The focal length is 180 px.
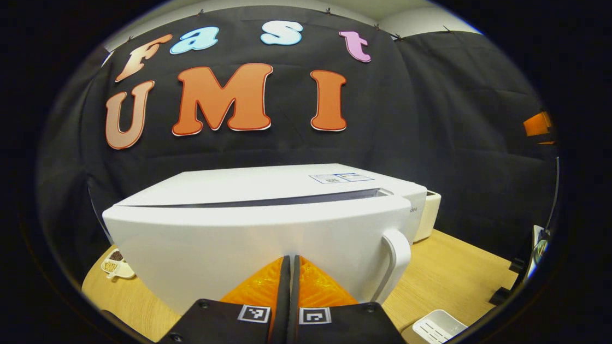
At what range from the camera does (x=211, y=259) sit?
0.112 metres

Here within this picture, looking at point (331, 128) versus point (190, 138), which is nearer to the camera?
point (190, 138)

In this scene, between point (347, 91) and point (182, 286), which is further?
point (347, 91)

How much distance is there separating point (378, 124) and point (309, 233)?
793mm

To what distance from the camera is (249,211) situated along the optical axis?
12.5 centimetres

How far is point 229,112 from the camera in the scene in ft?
1.778

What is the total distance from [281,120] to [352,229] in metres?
0.562

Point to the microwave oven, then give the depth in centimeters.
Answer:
(269,229), 11.9 centimeters

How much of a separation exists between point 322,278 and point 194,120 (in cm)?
63.8

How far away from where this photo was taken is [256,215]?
4.79 inches

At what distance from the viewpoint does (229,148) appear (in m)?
0.557

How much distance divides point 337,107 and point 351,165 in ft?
0.928

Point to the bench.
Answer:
(455, 272)

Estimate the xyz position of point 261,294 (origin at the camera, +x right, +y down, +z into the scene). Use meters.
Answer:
(-0.026, 0.082, 0.078)

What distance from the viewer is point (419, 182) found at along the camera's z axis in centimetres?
86.1

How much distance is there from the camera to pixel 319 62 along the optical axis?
25.04 inches

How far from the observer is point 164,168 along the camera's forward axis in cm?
48.5

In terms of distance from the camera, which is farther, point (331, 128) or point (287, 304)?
point (331, 128)

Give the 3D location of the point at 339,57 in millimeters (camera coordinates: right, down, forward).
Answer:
(168, -634, 668)
